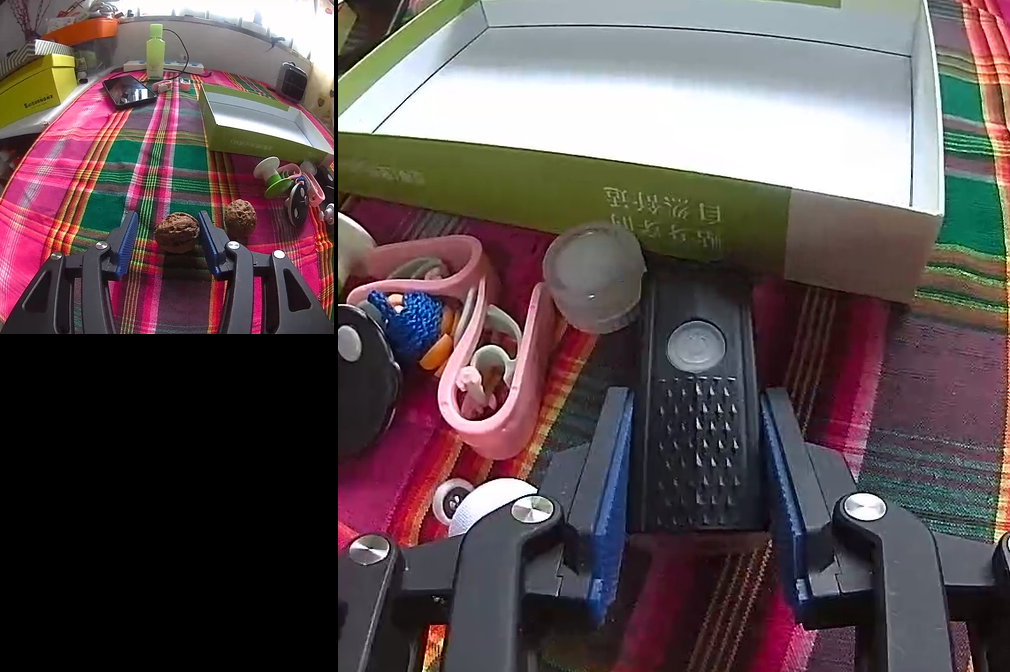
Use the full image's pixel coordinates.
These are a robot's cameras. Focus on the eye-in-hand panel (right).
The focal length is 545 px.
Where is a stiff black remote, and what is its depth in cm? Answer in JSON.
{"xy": [697, 384], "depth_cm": 11.3}
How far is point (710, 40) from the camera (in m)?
0.244
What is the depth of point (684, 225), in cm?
14.8
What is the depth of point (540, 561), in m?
0.070
